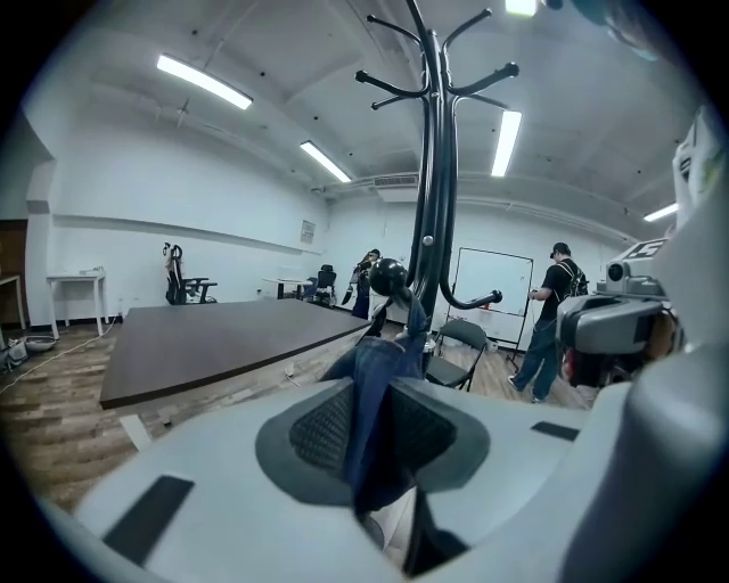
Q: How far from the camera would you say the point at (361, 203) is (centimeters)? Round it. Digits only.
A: 422
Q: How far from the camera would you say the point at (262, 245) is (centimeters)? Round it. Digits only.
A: 316
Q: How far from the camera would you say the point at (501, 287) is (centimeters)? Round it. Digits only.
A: 231
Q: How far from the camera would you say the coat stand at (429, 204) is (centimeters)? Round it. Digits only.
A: 18
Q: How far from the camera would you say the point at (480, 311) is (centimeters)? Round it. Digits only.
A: 273
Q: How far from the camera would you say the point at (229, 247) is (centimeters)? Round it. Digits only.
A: 258
